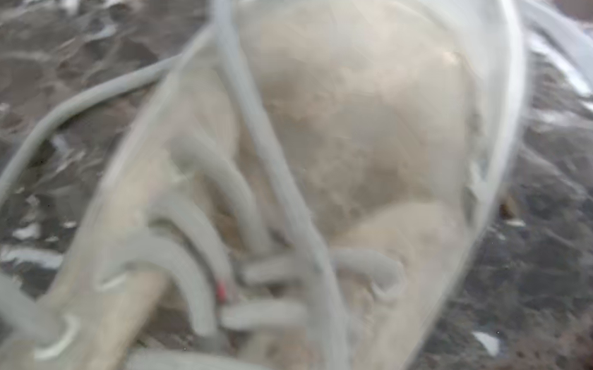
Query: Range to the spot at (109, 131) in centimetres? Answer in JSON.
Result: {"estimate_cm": 16.4}
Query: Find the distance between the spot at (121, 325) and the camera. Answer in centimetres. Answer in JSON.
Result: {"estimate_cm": 8.5}
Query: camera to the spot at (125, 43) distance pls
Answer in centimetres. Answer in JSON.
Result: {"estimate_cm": 17.4}
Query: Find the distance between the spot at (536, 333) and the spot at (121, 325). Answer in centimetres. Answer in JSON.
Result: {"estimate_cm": 13.2}
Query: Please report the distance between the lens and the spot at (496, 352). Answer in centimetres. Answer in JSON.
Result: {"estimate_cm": 15.6}
